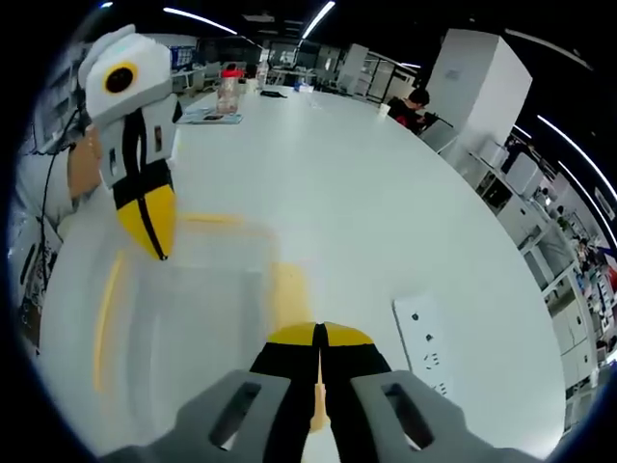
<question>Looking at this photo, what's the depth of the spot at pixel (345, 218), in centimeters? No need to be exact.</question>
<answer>32 cm.</answer>
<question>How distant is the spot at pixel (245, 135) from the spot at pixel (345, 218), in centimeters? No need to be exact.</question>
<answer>36 cm.</answer>
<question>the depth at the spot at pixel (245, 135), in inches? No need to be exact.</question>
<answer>18 in.</answer>
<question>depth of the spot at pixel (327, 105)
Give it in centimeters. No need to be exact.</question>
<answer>94 cm.</answer>
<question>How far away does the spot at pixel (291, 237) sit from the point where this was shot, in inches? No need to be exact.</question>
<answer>11 in.</answer>
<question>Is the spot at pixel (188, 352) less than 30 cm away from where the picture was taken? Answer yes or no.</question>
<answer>Yes.</answer>
